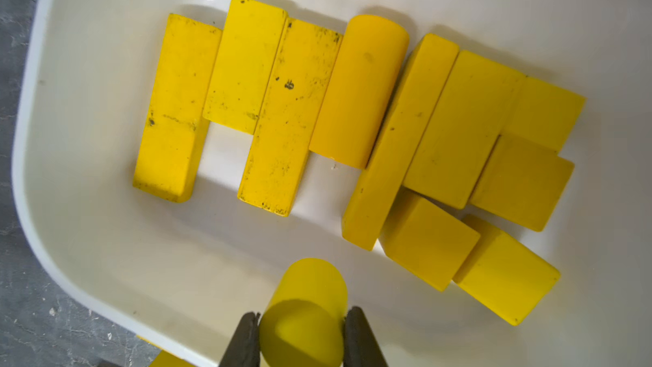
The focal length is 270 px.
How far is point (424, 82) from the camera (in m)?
0.12
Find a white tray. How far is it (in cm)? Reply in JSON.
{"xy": [579, 14], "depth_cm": 9.9}
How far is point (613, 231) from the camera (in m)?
0.10
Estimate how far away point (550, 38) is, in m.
0.11
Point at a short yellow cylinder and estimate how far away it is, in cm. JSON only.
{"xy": [300, 328], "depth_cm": 8.3}
